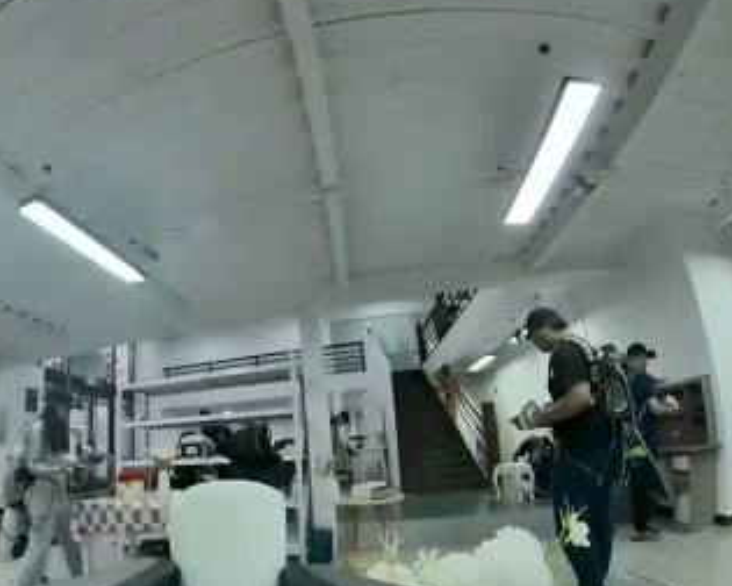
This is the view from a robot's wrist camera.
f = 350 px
the point at (431,240) depth from viewpoint - 3.6 meters
depth reading for the point at (366,284) - 4.0 meters
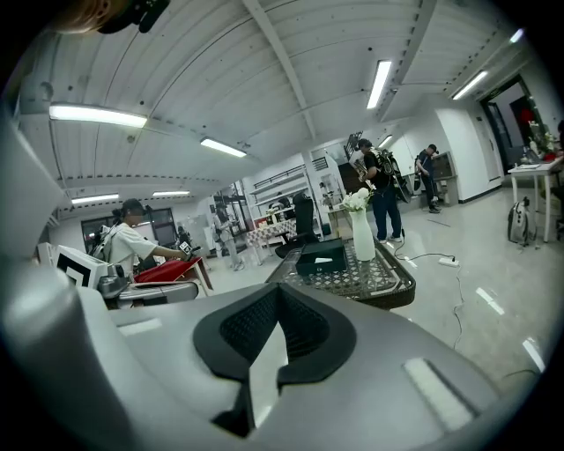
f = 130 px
the point at (184,137) depth from viewpoint - 1.8 meters
depth reading for the point at (357,275) - 0.5 meters
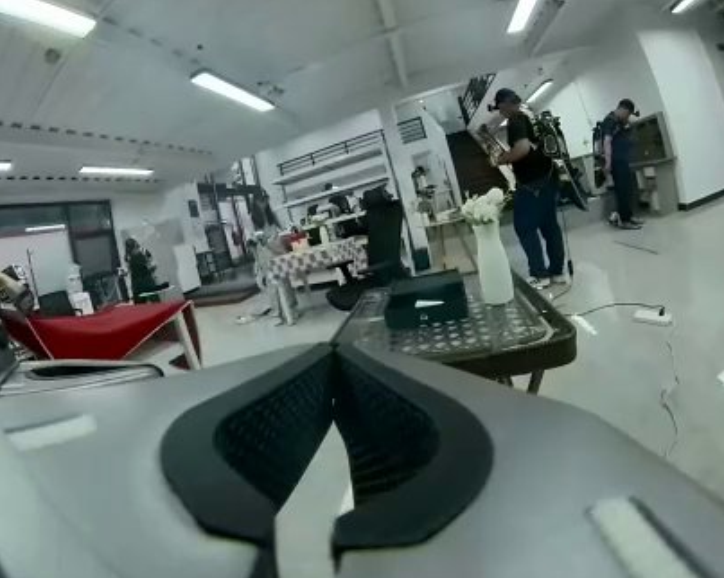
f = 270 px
the point at (180,277) depth from viewpoint - 5.0 meters
depth reading for the point at (230,307) - 4.2 meters
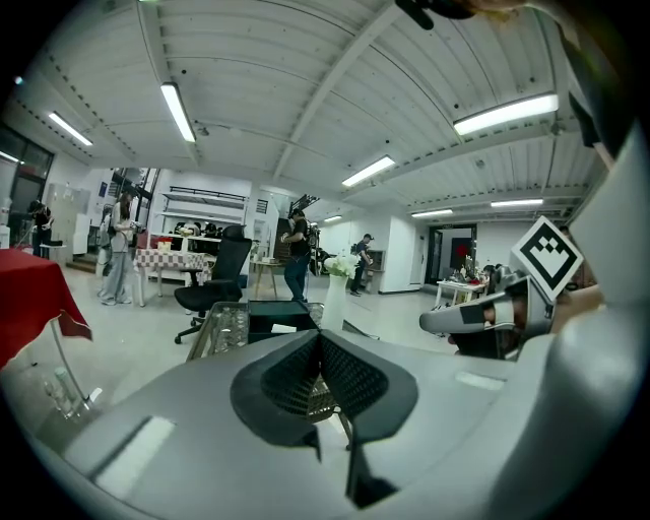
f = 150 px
the point at (396,170) depth from viewpoint - 2.7 meters
depth reading for the point at (387,272) - 4.2 meters
